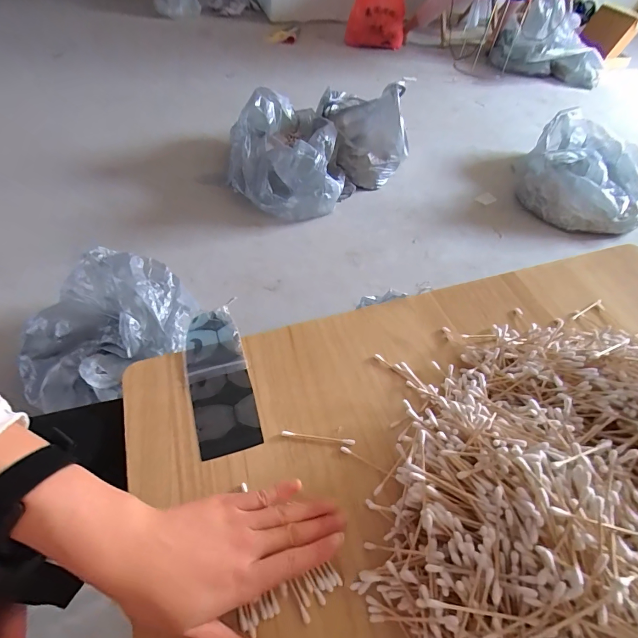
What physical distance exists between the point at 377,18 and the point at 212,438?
277.5cm

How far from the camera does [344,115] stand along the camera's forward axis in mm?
1504

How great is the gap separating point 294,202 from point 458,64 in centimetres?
181.8

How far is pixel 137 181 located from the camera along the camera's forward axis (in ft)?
5.129

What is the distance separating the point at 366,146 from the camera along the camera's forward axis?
1463 millimetres

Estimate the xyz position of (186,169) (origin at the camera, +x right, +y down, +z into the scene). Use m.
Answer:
(-0.547, -0.615, 1.498)

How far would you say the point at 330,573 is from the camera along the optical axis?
292 mm

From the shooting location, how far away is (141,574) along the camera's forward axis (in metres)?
0.238

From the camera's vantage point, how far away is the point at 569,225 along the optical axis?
1411mm

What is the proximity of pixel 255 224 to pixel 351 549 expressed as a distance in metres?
1.218

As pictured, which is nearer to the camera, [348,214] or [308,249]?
[308,249]

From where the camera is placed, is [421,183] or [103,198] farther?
[421,183]

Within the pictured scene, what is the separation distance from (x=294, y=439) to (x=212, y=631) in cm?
15.3

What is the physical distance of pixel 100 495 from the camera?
0.252 metres

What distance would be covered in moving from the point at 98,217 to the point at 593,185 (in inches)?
72.97

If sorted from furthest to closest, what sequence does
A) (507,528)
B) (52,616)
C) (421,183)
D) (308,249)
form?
(421,183), (308,249), (52,616), (507,528)

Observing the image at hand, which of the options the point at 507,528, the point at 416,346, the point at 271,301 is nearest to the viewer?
the point at 507,528

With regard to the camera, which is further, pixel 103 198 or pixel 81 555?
pixel 103 198

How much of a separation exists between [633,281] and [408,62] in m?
2.263

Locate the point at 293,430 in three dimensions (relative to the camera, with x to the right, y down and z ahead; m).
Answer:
(-0.026, 0.111, 0.363)

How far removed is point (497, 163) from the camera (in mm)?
1666

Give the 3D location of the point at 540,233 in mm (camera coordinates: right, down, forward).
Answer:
(842, -326, 1385)

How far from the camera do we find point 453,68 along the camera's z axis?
90.48 inches
